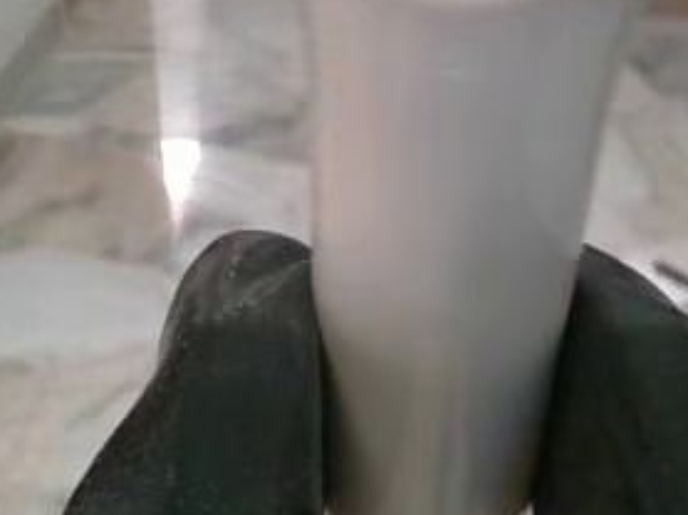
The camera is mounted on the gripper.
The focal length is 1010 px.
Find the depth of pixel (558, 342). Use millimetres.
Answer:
81
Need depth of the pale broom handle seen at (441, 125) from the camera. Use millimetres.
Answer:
63
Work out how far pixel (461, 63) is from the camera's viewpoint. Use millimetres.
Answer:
60
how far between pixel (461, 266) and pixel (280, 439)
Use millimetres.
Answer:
17
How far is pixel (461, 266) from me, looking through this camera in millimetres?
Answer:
69
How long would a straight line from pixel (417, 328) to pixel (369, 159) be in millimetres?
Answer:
13
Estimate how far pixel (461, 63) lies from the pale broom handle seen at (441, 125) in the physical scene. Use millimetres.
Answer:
4
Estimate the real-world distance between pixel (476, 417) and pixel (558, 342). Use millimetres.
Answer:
9
